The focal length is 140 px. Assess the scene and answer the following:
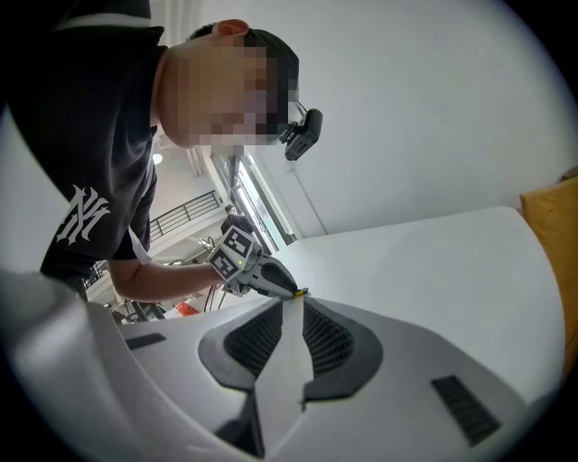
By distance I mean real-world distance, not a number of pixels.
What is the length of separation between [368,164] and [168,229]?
18.957ft

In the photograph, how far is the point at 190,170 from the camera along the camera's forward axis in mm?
4350

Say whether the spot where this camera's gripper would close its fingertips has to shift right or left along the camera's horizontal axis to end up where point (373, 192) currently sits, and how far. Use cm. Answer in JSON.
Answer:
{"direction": "right", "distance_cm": 32.7}

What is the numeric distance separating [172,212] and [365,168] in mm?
5776

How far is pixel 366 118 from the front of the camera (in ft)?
1.142

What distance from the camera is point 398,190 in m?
0.384

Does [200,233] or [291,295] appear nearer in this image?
[291,295]

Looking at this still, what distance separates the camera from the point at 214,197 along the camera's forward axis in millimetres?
4771

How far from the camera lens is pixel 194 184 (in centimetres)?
445.9

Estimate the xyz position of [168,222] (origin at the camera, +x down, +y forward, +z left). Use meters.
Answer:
(-0.240, 3.778, 4.222)

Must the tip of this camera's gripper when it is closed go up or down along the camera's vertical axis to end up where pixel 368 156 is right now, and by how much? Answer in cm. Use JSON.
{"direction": "up", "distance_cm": 31.6}

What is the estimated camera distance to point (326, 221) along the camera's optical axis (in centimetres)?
80.9

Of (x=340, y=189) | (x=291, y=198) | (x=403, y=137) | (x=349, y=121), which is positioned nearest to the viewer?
(x=403, y=137)

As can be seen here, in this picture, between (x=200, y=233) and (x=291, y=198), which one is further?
(x=200, y=233)

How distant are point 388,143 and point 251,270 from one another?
1.764ft

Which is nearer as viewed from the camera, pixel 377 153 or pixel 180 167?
pixel 377 153

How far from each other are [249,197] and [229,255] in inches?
104.66

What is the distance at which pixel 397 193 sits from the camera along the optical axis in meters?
0.390

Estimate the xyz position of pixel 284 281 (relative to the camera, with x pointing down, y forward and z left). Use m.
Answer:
(0.124, 0.313, 0.014)

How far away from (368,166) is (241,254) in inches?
20.01

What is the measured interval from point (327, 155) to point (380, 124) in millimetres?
266

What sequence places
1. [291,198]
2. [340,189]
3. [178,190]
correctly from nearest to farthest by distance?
[340,189], [291,198], [178,190]

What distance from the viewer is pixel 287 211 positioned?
3.839 feet

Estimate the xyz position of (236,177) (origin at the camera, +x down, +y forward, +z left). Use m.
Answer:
(-1.105, 2.674, 1.156)

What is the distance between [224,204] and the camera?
398.0cm

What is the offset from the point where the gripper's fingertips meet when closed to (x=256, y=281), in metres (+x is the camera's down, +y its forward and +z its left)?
(0.053, 0.153, 0.063)

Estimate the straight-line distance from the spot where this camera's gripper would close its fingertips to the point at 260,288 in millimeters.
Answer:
181
